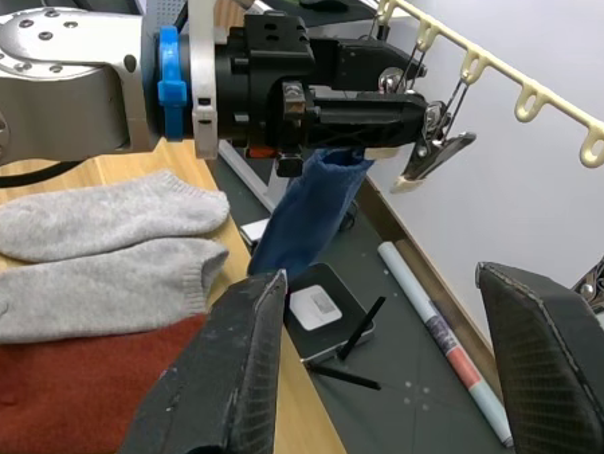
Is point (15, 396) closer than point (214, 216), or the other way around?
point (15, 396)

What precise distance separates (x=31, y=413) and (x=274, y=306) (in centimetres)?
27.2

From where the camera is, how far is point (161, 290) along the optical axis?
1.285 feet

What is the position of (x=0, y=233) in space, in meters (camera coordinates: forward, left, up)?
(0.398, 0.220, -0.004)

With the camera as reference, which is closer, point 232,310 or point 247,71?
point 232,310

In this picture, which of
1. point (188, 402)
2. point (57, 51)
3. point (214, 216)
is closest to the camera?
point (188, 402)

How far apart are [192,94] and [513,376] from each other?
188mm

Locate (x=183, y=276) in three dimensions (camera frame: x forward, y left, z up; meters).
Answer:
(0.398, 0.088, -0.036)

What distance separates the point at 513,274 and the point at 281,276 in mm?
43

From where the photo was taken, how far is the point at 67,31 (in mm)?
220

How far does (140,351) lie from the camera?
13.91 inches

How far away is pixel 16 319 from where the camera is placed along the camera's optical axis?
0.339 m

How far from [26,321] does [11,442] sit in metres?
0.075

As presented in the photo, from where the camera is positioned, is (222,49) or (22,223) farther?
(22,223)

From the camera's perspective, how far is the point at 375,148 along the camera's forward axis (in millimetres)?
276

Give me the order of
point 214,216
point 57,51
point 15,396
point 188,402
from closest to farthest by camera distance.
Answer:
1. point 188,402
2. point 57,51
3. point 15,396
4. point 214,216

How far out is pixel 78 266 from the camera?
15.40 inches

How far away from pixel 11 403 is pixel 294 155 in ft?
0.707

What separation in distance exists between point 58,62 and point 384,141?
153mm

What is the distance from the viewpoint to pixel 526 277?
9.1cm

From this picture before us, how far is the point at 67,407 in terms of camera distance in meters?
0.309

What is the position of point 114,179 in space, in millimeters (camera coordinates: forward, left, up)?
(494, 171, 44)

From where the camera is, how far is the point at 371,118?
0.844 ft
